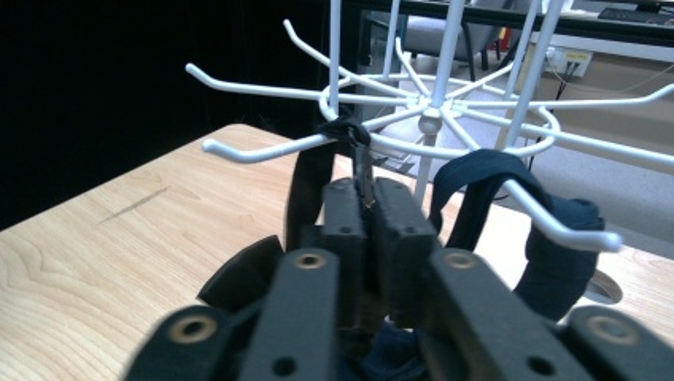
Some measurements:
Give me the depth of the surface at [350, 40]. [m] 1.304 meters
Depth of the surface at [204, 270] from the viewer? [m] 0.331 meters
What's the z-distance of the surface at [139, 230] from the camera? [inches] 14.6 inches
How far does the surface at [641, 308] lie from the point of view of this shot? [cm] 31.5 centimeters
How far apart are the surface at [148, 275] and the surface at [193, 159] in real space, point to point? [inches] 8.6 inches
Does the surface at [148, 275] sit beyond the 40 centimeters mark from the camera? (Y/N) N
